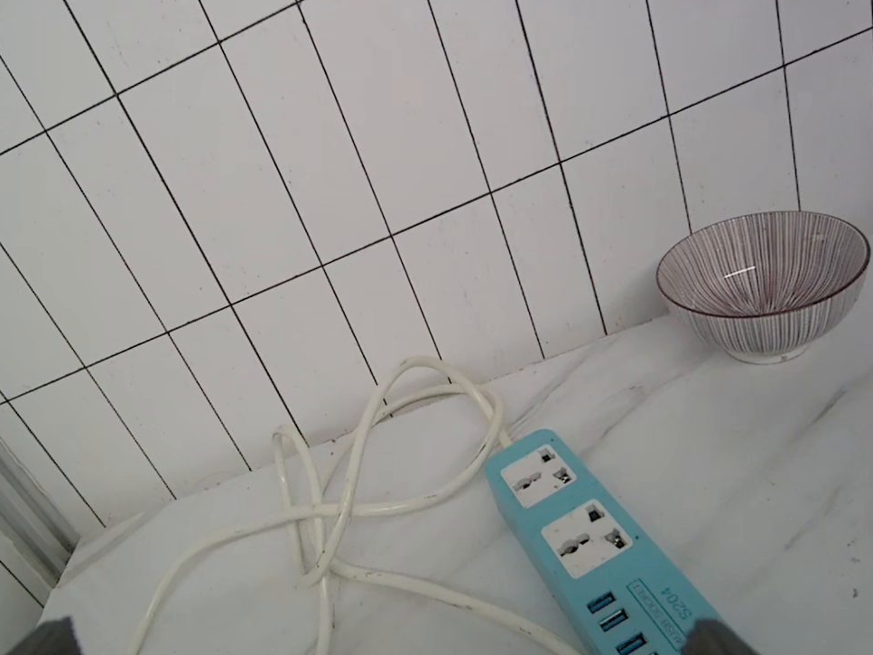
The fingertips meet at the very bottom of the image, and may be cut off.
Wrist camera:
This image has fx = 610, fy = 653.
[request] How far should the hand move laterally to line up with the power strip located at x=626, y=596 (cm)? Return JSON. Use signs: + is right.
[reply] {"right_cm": 11.1}
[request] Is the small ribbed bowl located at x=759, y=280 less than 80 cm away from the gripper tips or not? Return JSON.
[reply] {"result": true}
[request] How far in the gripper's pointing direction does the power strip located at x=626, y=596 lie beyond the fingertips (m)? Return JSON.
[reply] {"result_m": 0.117}
